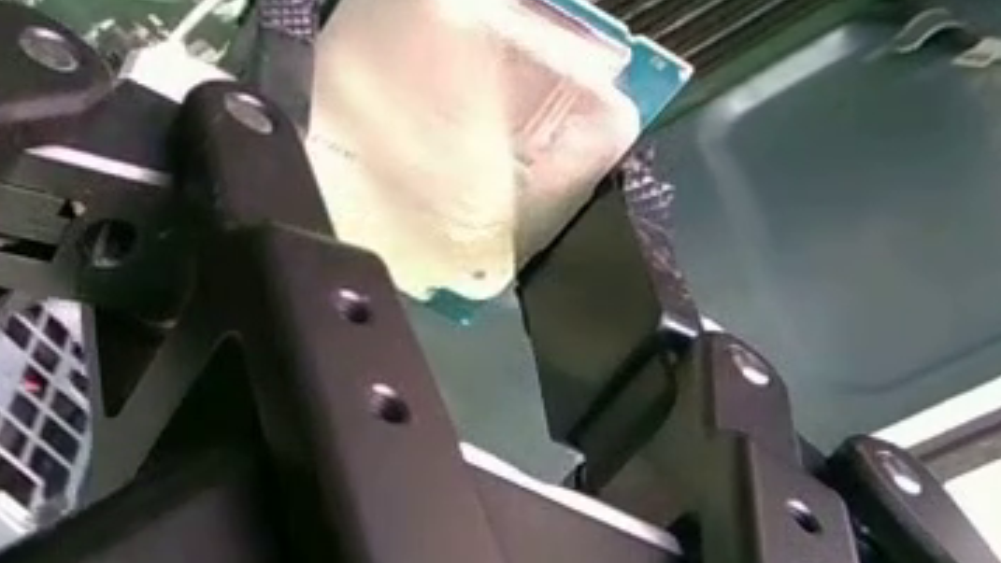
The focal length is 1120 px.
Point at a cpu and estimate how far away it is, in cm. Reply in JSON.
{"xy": [489, 93], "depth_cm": 14.1}
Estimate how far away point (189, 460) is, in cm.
7.6
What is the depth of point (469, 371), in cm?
31.8
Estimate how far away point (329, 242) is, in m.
0.093
